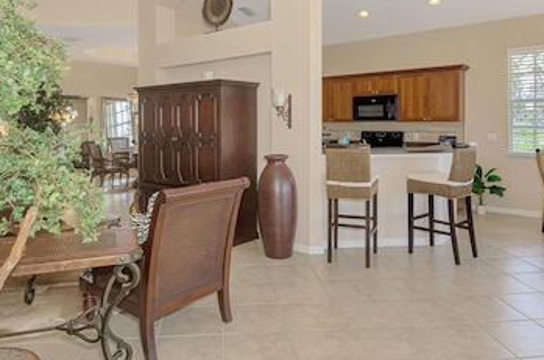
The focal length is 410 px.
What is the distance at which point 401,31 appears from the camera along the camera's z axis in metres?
7.19

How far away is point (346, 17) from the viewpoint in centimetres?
709

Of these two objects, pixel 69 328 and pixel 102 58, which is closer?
pixel 69 328

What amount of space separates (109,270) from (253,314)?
107cm

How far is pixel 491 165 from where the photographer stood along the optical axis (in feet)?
22.1

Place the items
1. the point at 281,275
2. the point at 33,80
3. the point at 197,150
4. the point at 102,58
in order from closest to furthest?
the point at 33,80 < the point at 281,275 < the point at 197,150 < the point at 102,58

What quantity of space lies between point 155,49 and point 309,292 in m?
4.03

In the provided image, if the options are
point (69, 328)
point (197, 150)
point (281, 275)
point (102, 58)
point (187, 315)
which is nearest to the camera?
point (69, 328)

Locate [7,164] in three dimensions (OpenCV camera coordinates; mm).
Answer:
(-801, -51, 1193)

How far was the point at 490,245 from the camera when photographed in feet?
15.9

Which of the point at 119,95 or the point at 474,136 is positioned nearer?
the point at 474,136

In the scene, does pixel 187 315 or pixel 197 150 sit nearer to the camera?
pixel 187 315

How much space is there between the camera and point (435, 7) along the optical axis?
6283 millimetres

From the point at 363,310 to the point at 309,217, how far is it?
54.3 inches

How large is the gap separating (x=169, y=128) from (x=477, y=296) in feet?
11.6

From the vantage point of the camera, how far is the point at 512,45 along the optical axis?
6279 mm

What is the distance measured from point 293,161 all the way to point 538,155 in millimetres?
3126

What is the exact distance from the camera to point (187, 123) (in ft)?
15.2

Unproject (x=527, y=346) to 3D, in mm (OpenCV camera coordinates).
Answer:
(1517, 967, 2687)

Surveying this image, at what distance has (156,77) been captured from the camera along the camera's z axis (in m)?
5.64

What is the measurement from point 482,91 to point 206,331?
5.95 meters

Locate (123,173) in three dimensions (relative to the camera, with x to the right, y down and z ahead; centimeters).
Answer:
(-390, -21, 1056)

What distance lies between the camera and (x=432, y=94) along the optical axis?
276 inches
